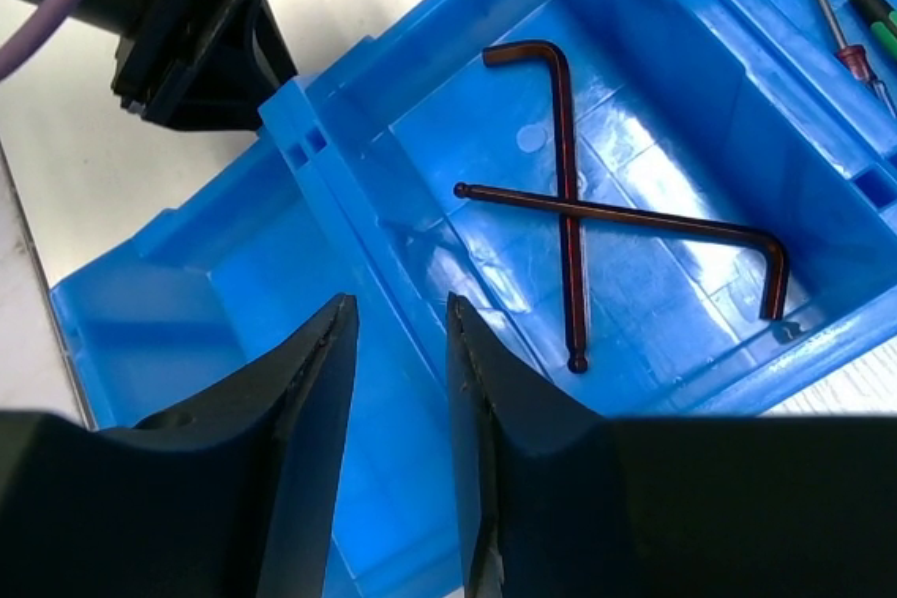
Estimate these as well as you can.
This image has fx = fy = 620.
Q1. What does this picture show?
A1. A black gripper is held over blue plastic bins, one of which has two crossed hex keys in it.

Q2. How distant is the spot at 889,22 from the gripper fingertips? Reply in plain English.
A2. Approximately 265 millimeters.

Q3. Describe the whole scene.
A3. Blue plastic bins sit side by side on a light surface, seen from above past the two black jaws of a gripper. One bin holds two dark hex keys lying across each other, while the bin beneath the jaws looks empty. Another black device with a purplish cable is at the top left, and parts of other tools show at the top right.

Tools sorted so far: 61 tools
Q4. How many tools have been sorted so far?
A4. So far, 61 tools have been sorted.

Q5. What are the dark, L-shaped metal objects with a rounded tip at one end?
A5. Hex keys (Allen keys)

